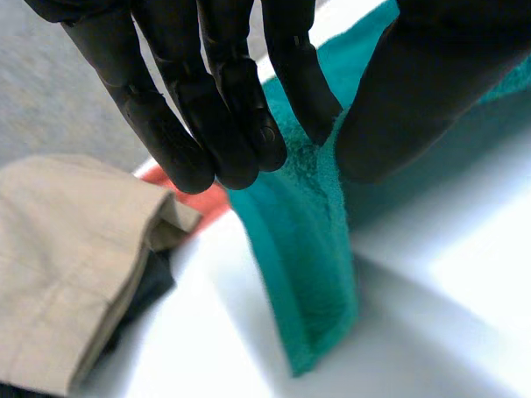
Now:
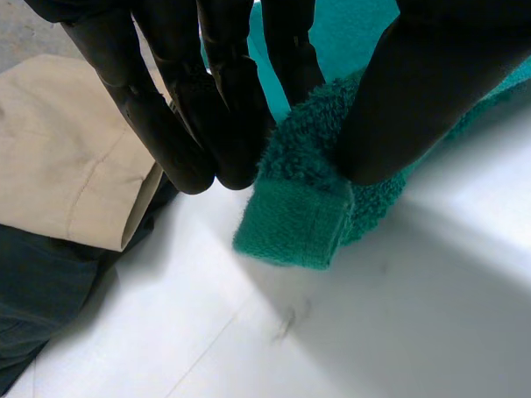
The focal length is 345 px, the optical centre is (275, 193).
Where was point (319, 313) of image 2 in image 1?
out of view
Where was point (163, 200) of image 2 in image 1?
[133, 316]
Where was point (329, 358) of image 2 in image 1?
out of view
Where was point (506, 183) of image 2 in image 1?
[489, 384]
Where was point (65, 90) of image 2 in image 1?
[43, 200]
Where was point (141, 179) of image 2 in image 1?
[105, 303]
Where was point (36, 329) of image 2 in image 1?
out of view
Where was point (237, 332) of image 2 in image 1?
out of view
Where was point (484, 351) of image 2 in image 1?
out of view
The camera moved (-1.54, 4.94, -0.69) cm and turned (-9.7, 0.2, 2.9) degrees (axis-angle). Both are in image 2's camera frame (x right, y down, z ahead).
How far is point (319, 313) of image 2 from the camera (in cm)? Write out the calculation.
Same point in image 1: out of view, so can't triangulate
Depth ~ 16.1 cm
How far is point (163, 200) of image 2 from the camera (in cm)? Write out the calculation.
Same point in image 1: (133, 316)
Lens distortion: small
Without the rotation = (133, 316) rotated by (9.7, -0.2, -2.9) degrees = (143, 260)
Disparity in y = 260 - 200 = 60 px
Pixels from centre = 260 - 193 = 67 px
Depth = (focal length * move down - pixels from centre * move ahead) / disparity = (345 * 4.94 - 67 * (-0.69)) / 60 = (1704.3 - (-46.23)) / 60 = 1750.53 / 60 = 29.2 cm
